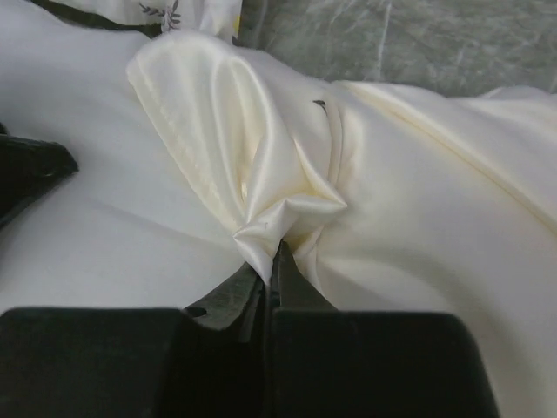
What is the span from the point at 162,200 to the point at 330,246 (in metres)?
0.093

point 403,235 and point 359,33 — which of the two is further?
point 359,33

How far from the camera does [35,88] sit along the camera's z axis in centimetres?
20.5

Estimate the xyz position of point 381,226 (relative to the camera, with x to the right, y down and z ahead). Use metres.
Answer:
(0.049, 0.010, 0.176)

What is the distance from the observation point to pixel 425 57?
28.2 centimetres

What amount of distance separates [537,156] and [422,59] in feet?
0.441

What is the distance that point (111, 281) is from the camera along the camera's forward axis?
17.2 centimetres

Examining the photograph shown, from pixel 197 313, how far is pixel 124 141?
0.155 metres

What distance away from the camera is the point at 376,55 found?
28.7cm

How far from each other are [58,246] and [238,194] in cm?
10.2

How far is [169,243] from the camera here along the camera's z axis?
0.177 meters

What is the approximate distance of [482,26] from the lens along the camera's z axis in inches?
10.80

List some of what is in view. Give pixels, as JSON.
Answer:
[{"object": "pillowcase", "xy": [262, 166]}]

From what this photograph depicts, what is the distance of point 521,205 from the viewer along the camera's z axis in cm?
18.5

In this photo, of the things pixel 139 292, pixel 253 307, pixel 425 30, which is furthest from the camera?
pixel 425 30

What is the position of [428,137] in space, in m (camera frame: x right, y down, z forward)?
(0.081, -0.040, 0.192)

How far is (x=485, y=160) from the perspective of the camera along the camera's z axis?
0.605 ft

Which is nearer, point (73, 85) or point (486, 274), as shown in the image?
point (486, 274)
